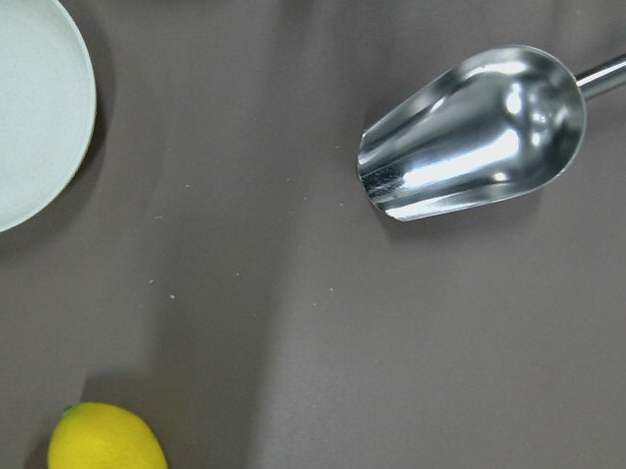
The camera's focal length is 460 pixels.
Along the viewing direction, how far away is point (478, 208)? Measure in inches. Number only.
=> 13.2
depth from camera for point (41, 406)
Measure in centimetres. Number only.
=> 34.8
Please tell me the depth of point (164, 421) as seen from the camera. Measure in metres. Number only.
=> 0.344
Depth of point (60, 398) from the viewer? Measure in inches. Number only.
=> 13.7
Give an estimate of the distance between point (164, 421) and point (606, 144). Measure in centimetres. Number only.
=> 38.3
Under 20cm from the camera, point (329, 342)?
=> no
